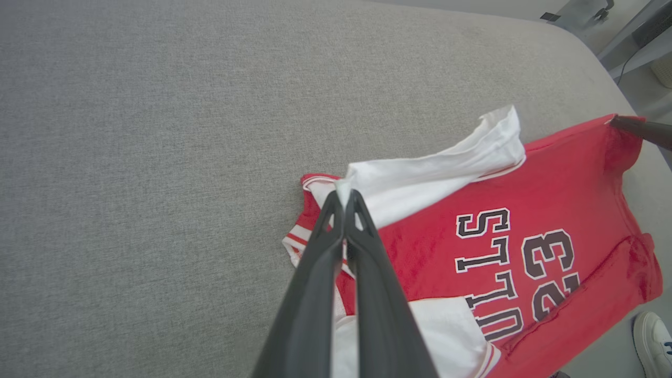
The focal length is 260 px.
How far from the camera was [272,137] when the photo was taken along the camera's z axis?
226 millimetres

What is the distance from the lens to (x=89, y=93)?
20.3cm

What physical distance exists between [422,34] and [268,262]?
0.349m

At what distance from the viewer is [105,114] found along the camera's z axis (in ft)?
0.655

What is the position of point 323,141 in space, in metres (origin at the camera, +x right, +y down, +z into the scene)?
(-0.012, -0.035, 0.237)

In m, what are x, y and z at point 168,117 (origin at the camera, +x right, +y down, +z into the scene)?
(-0.140, -0.052, 0.211)

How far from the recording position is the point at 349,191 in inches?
3.86

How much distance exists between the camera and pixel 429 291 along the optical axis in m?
0.214

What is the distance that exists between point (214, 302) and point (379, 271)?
0.155 meters

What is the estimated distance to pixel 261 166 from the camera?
8.43 inches

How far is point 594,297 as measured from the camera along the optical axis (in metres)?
0.259

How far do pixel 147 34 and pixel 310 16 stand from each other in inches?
6.87

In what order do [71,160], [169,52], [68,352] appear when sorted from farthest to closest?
[169,52] → [71,160] → [68,352]

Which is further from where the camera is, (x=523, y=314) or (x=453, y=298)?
(x=523, y=314)

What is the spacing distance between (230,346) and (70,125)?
208mm

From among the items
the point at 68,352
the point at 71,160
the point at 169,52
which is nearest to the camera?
the point at 68,352

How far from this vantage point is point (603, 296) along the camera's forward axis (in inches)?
10.34

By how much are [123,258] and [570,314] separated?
0.395 meters

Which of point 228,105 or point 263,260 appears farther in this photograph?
point 228,105

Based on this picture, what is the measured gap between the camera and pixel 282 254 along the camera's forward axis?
0.195 m

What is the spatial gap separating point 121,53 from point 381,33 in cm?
28.1

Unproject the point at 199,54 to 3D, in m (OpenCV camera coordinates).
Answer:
(-0.132, -0.120, 0.242)

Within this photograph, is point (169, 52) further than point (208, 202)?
Yes
